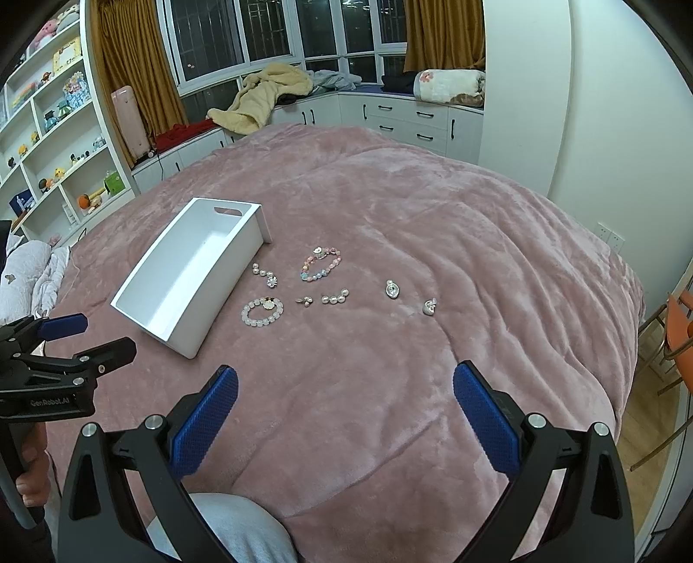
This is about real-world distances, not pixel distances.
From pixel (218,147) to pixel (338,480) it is 196.5 centimeters.
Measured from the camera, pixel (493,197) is 53.1 centimeters away.
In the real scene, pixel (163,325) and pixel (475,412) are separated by 53.1 centimeters, point to point.
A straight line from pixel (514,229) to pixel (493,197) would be 12.1 centimeters long.
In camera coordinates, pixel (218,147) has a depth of 151.4 centimeters.
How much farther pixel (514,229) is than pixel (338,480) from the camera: 21.3 centimeters.
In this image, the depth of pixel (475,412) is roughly 8.8 centimeters.
